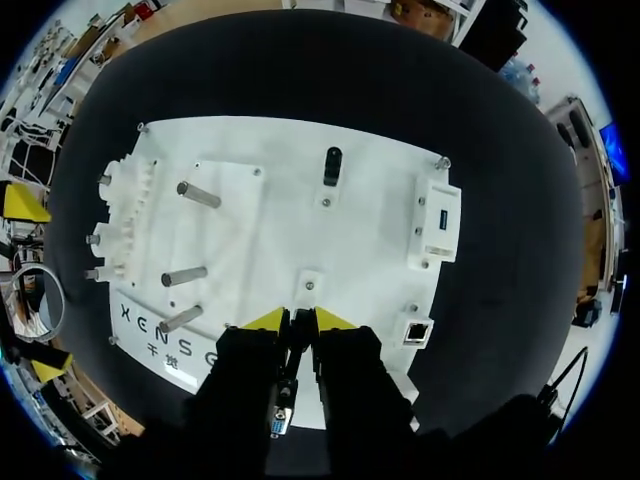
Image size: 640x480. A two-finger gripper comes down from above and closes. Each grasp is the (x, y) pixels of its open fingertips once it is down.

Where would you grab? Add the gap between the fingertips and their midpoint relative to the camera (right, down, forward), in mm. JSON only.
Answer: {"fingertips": [[382, 330], [435, 330]], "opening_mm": 44, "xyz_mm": [70, 66, 123]}

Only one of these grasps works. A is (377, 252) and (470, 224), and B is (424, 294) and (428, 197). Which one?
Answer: A

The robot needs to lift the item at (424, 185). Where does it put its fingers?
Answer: [[397, 187], [460, 257]]

